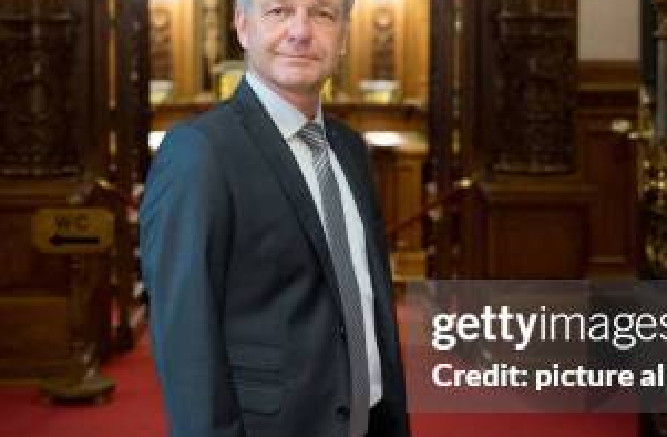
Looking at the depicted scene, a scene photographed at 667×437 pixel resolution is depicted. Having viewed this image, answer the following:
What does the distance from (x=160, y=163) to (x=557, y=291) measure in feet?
18.0

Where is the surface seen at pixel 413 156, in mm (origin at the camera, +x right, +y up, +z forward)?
(612, 476, 12824)

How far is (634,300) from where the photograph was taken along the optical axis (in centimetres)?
534

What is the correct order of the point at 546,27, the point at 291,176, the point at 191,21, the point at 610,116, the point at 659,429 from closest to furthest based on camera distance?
the point at 291,176
the point at 659,429
the point at 546,27
the point at 610,116
the point at 191,21

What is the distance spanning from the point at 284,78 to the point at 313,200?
0.19 m

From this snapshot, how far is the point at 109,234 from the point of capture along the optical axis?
23.8ft

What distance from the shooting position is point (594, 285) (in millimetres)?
7307

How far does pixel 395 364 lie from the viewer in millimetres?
2683

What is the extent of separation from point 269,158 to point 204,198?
141mm

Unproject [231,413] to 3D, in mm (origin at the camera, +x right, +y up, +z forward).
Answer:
(-145, -276, 2365)

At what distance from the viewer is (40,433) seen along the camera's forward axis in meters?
6.79

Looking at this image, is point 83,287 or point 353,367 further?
point 83,287

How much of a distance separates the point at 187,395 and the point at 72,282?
17.9 feet

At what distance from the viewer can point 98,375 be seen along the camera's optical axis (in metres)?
7.59

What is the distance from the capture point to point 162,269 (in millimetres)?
2395

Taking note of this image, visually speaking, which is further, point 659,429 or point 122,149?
point 122,149

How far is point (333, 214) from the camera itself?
2.57m

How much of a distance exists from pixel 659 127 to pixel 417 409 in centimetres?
279

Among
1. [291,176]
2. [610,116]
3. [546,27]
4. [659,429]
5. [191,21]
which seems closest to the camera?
[291,176]

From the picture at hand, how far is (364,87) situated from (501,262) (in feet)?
30.5

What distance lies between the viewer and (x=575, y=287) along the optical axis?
751cm

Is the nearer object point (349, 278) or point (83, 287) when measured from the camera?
point (349, 278)

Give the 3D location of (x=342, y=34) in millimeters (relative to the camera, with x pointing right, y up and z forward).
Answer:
(13, 279, 2532)
